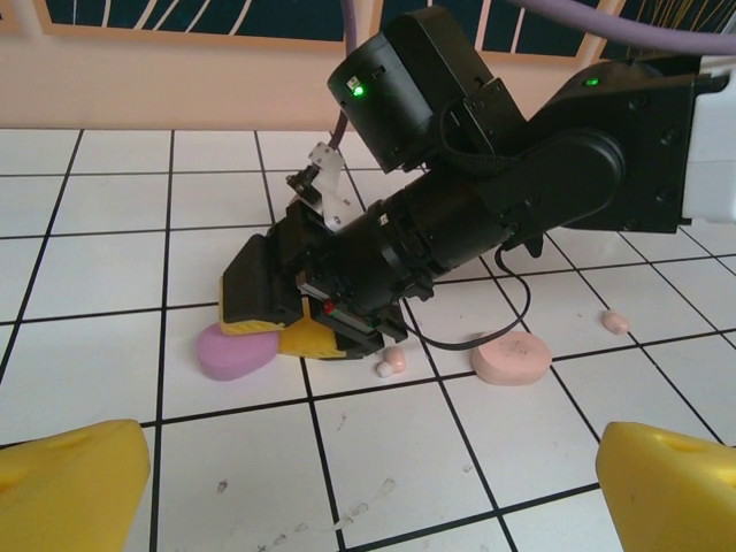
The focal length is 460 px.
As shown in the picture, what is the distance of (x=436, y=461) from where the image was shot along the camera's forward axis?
0.988 ft

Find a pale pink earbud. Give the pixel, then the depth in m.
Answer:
(393, 360), 0.342 m

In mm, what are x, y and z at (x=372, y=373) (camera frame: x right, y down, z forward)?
(5, 72, 345)

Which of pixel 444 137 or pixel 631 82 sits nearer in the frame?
pixel 631 82

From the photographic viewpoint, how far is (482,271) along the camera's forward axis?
1.471ft

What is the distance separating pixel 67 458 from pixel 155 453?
23.7cm

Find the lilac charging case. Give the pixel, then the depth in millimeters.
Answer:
(231, 351), 311 millimeters

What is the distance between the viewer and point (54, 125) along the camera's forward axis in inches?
20.68

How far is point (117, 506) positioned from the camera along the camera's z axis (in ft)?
0.269

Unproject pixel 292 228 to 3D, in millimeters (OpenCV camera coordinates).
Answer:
(-43, -30, 268)

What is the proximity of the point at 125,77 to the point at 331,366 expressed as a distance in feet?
1.375

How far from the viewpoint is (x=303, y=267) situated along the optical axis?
9.96 inches

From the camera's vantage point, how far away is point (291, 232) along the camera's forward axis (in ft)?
0.876

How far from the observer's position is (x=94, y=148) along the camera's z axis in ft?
1.662

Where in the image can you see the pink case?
(508, 360)

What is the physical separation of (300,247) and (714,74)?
0.194m

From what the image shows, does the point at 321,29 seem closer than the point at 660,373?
No

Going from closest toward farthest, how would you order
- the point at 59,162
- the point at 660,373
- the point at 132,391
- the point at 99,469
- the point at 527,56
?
the point at 99,469 < the point at 132,391 < the point at 660,373 < the point at 59,162 < the point at 527,56

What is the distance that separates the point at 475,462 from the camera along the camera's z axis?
0.998 feet

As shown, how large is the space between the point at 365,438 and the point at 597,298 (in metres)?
0.283
